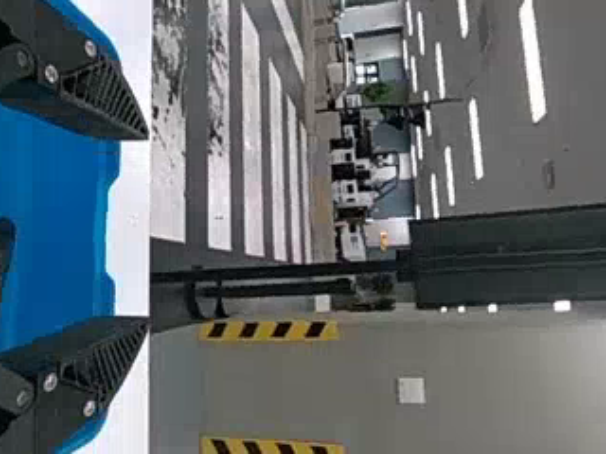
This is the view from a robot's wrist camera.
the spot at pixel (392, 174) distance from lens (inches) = 345.1
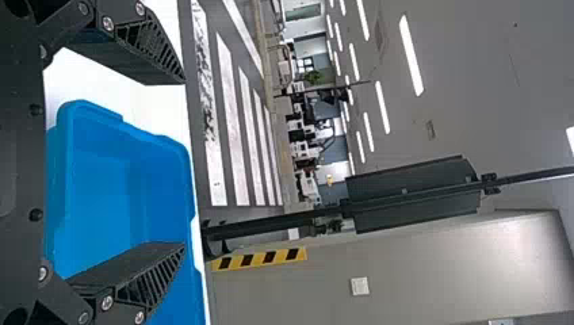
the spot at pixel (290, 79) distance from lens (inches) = 282.5
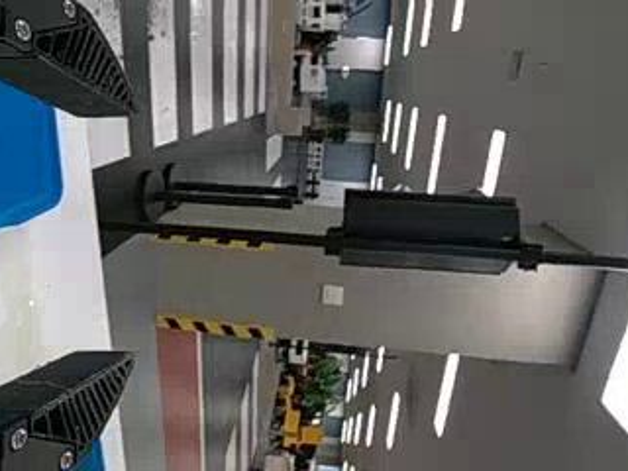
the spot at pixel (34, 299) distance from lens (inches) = 20.1
